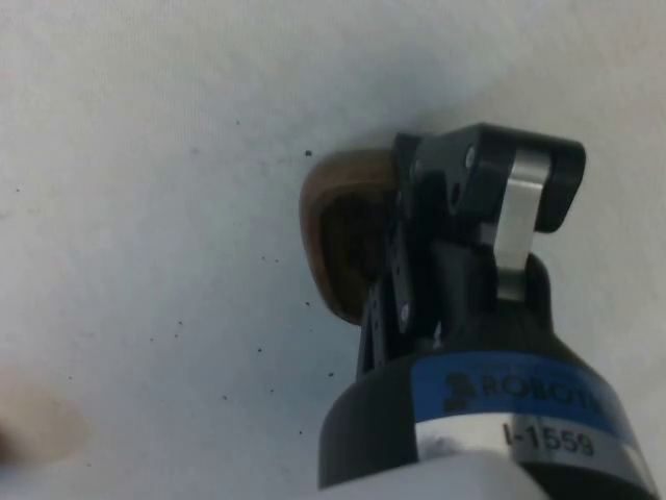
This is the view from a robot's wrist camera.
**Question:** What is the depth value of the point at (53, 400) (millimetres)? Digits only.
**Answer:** 378

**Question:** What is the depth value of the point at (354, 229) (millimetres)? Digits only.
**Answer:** 288

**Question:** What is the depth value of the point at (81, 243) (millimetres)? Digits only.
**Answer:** 294

